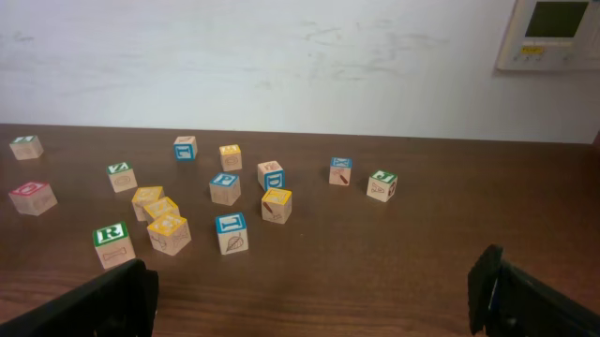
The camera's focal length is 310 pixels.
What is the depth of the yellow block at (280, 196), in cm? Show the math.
True span ≈ 2.9 cm
Edges: (265, 194), (289, 198)
Span in pixels = √((289 − 265)² + (198 − 194)²) = 24 px
Depth = focal length × true span / span in pixels = 310 × 2.9 / 24 = 37.5 cm
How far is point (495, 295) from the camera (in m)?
0.081
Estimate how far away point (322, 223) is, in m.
0.382
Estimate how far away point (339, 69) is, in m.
0.565
